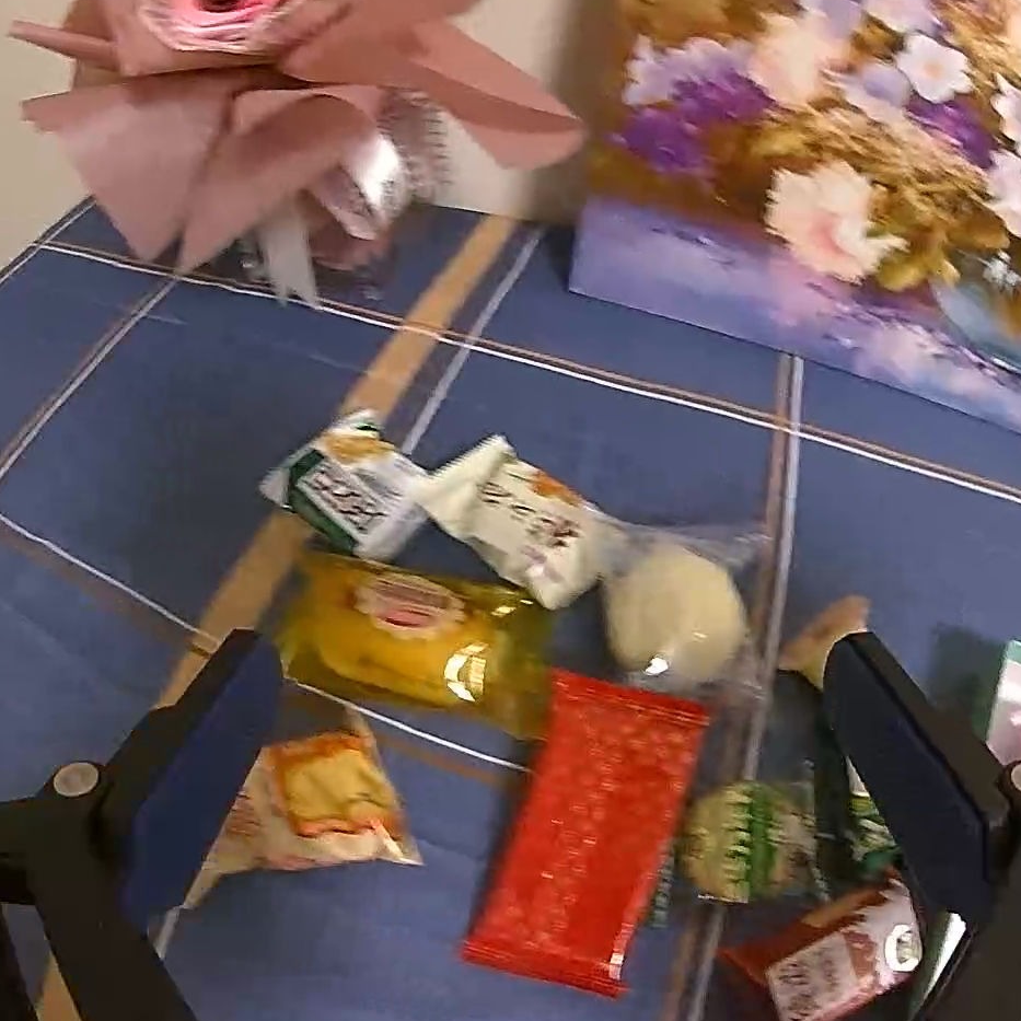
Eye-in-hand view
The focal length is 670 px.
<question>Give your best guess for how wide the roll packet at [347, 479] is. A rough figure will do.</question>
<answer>~2 inches</answer>
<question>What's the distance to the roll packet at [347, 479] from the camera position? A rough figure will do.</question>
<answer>~12 inches</answer>
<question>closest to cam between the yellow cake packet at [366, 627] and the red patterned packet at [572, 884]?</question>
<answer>The red patterned packet</answer>
